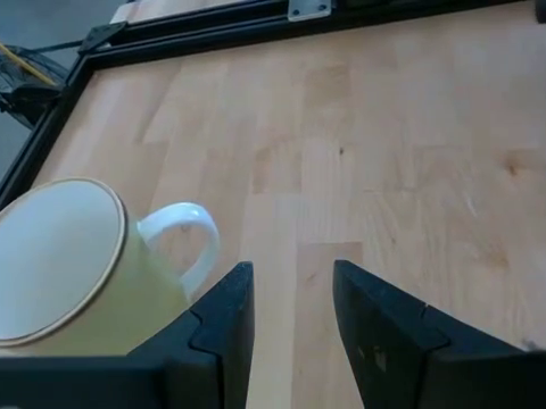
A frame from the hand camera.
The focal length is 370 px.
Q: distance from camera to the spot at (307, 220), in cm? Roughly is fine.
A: That's 30 centimetres.
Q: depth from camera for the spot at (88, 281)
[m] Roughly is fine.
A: Close to 0.16 metres.
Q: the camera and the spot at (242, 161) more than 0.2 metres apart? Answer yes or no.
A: yes
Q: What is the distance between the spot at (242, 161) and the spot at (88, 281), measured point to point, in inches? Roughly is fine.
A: Approximately 8 inches.
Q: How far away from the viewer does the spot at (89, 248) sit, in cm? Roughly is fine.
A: I'd say 17 centimetres.
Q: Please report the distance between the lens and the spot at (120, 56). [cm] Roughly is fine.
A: Its depth is about 49 centimetres.
